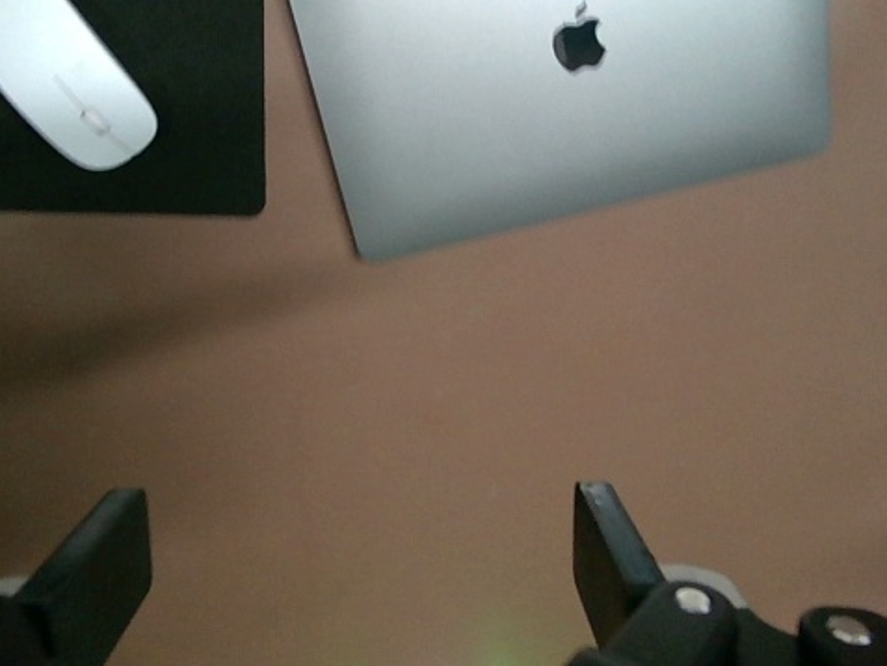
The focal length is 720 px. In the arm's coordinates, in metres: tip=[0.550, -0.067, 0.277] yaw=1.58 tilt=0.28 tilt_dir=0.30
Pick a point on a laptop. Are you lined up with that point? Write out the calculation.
Laptop: at (564, 25)
Going straight down, the gripper lands at: (352, 172)
Error right in the picture ~ 0.124 m
Error up in the picture ~ 0.080 m
Picture right, in the arm's axes = (cos(yaw), sin(yaw)) = (cos(1.58), sin(1.58)) = (-0.009, 1.000)
Picture up, in the arm's axes = (-sin(yaw), cos(yaw)) = (-1.000, -0.009)
Move = error right * picture right + error up * picture up = 0.124 * (-0.009, 1.000) + 0.080 * (-1.000, -0.009) = (-0.081, 0.123) m
Goal = tip + move = (0.550, -0.067) + (-0.081, 0.123) = (0.469, 0.056) m
Length of the move = sqrt((-0.081)**2 + 0.123**2) = 0.147 m
Lined up (within 0.02 m)? 0.147 >= 0.02, so no
